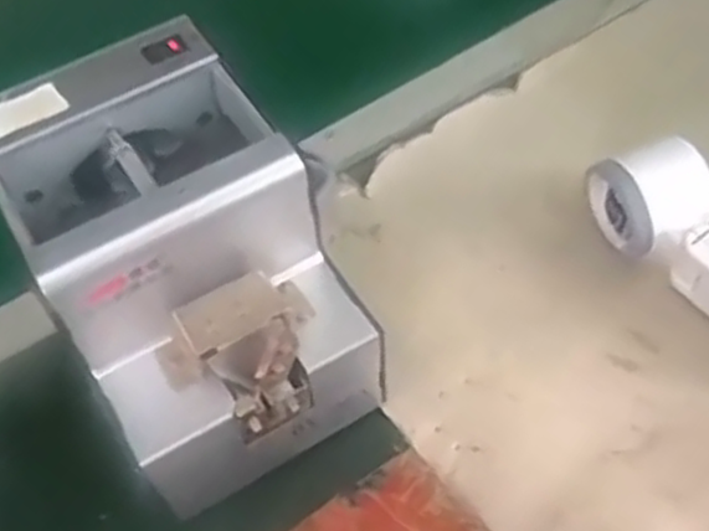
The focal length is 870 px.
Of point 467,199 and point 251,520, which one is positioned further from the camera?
point 467,199

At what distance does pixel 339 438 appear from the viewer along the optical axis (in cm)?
44.7

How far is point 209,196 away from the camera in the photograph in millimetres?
364

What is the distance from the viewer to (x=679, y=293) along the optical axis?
0.478m

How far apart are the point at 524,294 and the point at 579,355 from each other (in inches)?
1.86

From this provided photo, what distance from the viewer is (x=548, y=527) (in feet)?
1.356

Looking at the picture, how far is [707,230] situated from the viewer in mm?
454

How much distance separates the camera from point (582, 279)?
1.650 ft

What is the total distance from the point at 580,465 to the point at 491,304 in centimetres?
10.5

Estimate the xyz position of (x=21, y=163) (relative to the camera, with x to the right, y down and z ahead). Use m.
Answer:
(-0.153, -0.047, 0.399)

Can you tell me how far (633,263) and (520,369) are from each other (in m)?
0.096

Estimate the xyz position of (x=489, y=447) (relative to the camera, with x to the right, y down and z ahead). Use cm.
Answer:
(6.9, 9.3, 44.1)

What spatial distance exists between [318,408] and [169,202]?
0.130 metres

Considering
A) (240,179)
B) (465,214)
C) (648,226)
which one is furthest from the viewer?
(465,214)

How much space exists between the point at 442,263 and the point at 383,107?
135 mm

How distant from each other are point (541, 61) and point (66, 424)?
0.372 m

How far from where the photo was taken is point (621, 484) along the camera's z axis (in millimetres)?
425

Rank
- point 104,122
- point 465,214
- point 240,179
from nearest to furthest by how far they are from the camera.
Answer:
point 240,179 < point 104,122 < point 465,214

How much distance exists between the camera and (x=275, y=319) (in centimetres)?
38.2

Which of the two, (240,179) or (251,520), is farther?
(251,520)

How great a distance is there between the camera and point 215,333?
0.372 metres

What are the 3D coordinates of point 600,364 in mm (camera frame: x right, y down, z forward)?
(133, 53, 468)
